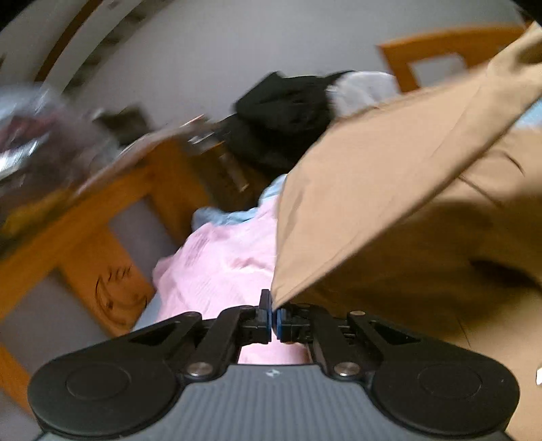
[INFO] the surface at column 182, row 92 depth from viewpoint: 181 cm
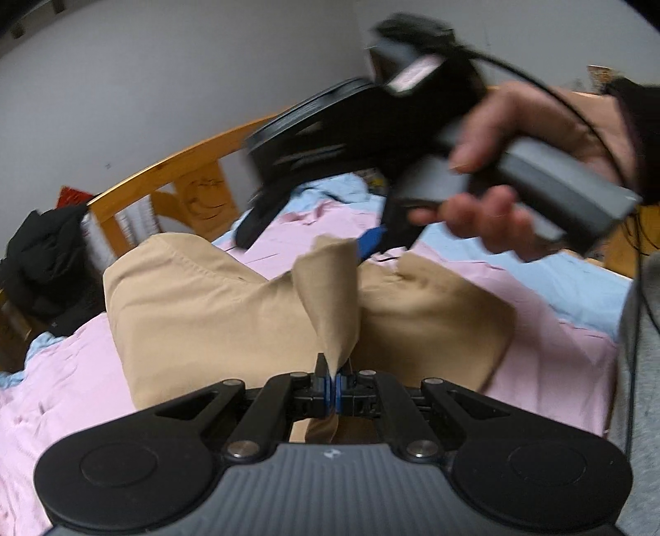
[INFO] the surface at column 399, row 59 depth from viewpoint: 14 cm
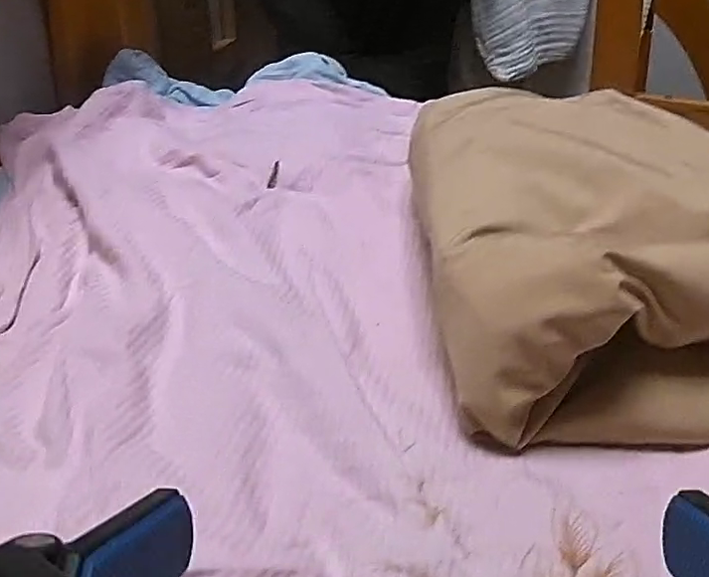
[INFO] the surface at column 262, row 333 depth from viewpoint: 39 cm
